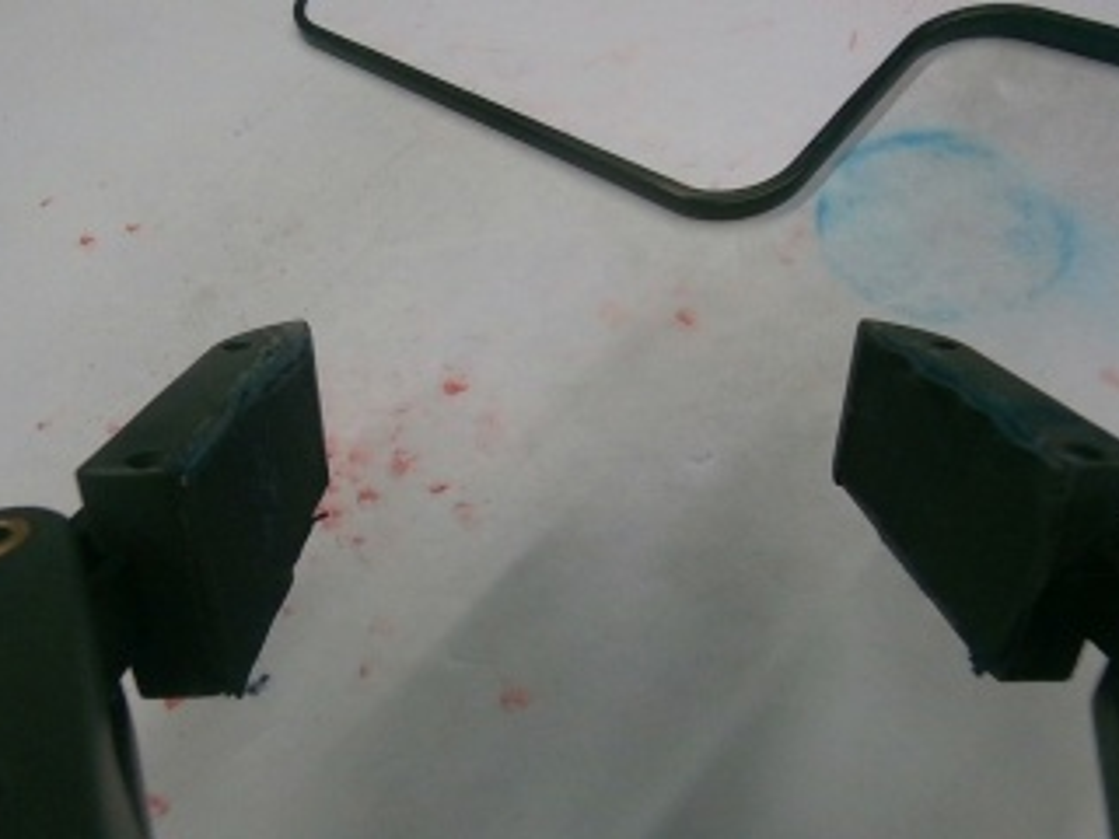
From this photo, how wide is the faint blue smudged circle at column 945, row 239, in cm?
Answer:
4.5 centimeters
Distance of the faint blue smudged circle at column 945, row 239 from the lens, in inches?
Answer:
5.6 inches
